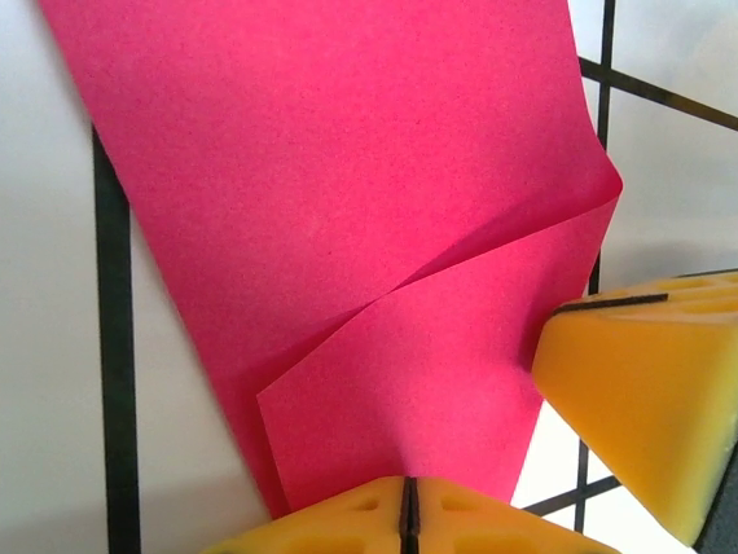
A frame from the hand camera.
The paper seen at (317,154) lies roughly 6.2 centimeters from the fingertips.
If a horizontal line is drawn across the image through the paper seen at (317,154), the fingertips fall below it.
